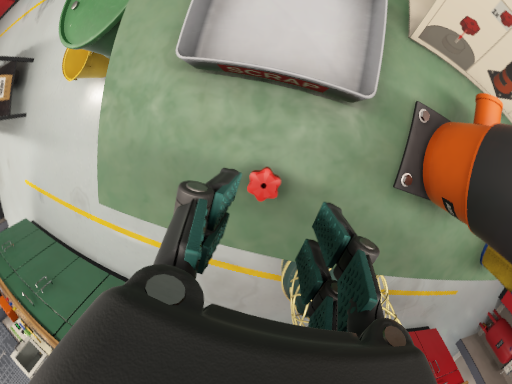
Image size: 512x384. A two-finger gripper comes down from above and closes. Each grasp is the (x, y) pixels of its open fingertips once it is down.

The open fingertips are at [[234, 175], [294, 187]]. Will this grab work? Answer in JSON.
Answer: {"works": true}

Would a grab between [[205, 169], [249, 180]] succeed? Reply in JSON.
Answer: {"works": false, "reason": "finger_hits_object"}

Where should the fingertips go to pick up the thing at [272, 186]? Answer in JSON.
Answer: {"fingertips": [[241, 177], [287, 187]]}

